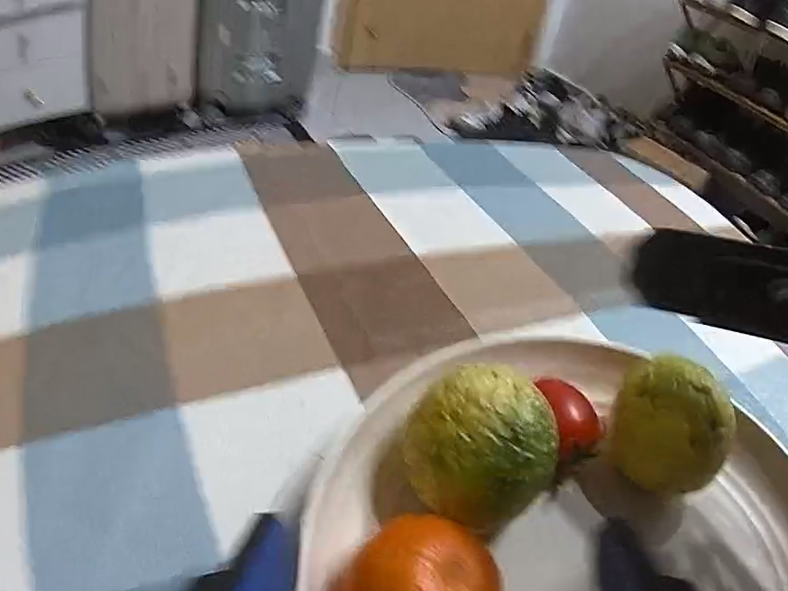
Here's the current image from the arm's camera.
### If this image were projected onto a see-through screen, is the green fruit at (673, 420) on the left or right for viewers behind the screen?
left

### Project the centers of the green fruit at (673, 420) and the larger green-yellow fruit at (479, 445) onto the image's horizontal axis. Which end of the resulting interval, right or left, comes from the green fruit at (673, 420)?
right

